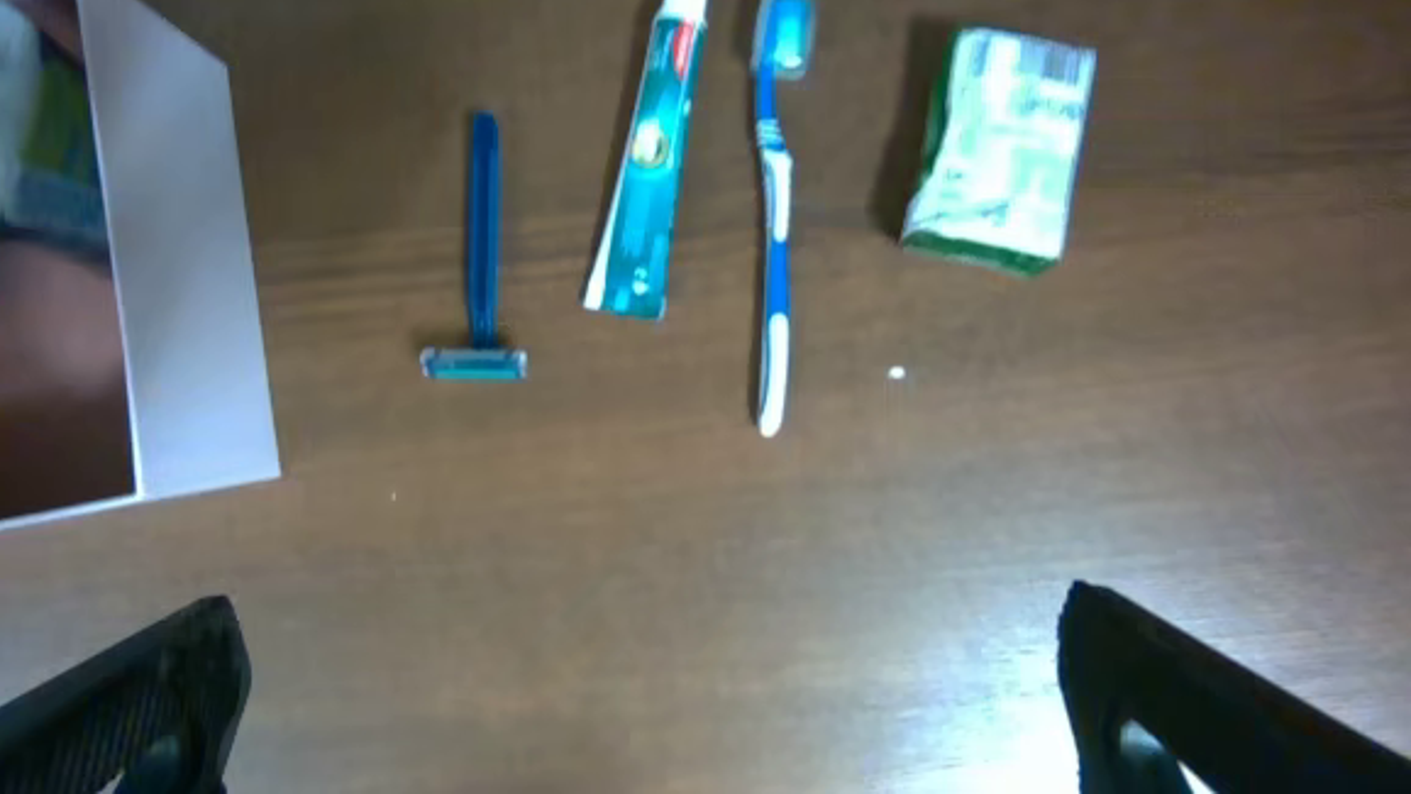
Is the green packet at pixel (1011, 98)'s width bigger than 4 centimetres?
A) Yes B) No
A
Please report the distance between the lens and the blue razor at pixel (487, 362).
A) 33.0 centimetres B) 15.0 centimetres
A
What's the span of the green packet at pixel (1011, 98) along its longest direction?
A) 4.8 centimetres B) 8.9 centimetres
B
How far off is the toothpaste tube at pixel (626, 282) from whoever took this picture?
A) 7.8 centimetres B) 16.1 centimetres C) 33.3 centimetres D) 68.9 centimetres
C
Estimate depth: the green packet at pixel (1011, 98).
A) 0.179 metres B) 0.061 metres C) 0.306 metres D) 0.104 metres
C
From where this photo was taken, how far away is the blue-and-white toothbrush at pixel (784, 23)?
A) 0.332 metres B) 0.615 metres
A
